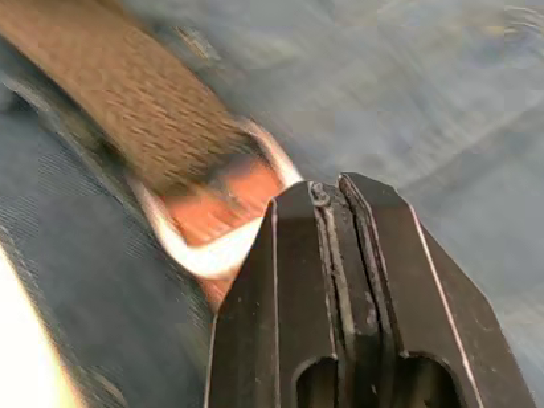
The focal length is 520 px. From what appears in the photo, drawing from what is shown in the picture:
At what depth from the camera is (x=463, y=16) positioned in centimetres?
22.1

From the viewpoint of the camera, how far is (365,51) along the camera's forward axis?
0.696ft

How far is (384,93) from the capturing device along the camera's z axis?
0.20 meters

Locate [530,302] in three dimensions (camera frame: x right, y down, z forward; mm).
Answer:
(85, 32, 170)

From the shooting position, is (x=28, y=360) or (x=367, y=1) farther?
(x=367, y=1)

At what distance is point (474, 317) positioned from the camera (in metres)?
0.06

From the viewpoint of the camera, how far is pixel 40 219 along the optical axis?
19.1 cm

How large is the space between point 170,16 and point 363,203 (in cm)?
17.4

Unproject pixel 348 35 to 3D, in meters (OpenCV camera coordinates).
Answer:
(0.033, -0.072, 0.217)

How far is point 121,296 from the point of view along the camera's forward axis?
177 millimetres

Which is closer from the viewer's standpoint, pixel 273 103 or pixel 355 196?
pixel 355 196

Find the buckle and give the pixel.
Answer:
[205, 240]

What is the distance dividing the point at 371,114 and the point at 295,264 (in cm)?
14.2

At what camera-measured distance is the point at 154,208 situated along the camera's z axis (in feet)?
0.53

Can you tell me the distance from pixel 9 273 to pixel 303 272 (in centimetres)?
15.4

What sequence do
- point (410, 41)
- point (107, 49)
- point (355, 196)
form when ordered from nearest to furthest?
1. point (355, 196)
2. point (107, 49)
3. point (410, 41)

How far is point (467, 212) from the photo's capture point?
7.15 inches

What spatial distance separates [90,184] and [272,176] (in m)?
0.07
